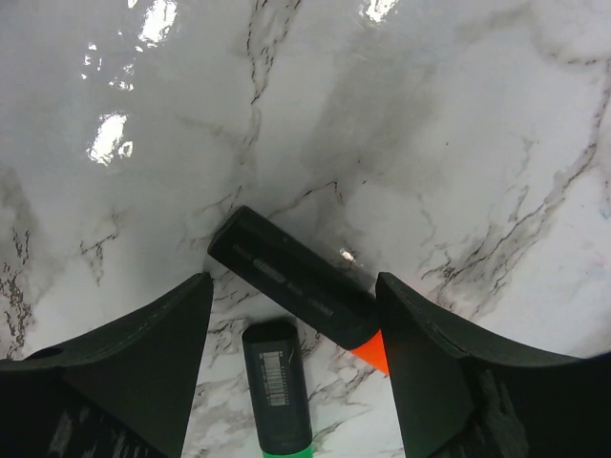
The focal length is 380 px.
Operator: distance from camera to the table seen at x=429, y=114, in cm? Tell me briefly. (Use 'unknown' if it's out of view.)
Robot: About 12.9 cm.
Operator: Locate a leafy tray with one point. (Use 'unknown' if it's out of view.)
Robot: unknown
